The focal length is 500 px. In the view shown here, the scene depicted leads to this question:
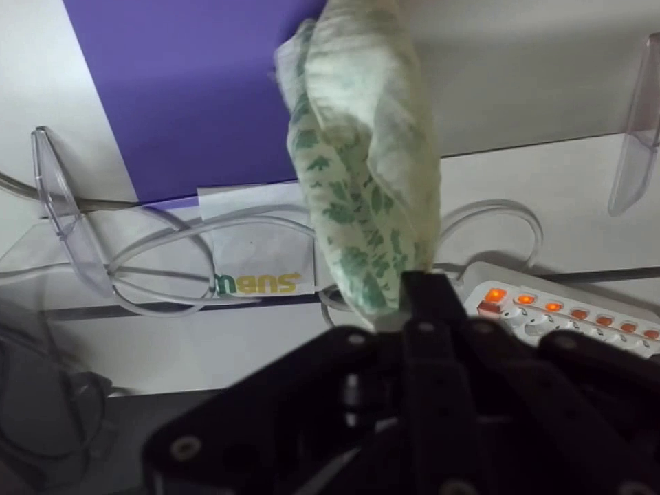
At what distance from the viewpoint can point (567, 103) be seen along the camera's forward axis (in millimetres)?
521

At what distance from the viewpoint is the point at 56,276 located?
1.979 ft

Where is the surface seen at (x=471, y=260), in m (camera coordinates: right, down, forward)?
(0.177, 0.017, 0.629)

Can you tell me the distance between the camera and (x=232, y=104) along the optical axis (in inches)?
19.48

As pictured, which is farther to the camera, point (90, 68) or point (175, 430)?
point (90, 68)

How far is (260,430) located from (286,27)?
43.2cm

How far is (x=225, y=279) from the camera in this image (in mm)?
615

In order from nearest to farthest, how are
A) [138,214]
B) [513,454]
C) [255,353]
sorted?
[513,454], [138,214], [255,353]

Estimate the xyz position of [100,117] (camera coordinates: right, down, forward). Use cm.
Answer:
(-22.4, -12.6, 49.6)

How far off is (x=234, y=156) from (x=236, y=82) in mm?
78

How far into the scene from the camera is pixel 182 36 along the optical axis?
1.496ft

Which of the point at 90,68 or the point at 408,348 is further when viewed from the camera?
the point at 90,68

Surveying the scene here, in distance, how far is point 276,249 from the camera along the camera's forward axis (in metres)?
0.590

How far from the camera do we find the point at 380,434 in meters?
0.094

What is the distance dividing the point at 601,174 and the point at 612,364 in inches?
20.77

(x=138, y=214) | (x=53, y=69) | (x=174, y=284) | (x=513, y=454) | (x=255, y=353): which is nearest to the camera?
(x=513, y=454)

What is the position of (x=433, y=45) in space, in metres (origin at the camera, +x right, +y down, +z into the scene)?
(0.098, -0.192, 0.478)

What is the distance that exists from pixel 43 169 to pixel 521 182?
0.509m

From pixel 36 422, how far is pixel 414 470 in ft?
2.447

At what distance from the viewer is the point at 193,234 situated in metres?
0.572

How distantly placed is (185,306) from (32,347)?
8.25 inches

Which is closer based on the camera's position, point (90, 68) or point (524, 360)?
point (524, 360)

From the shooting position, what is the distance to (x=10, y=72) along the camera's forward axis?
1.531 ft
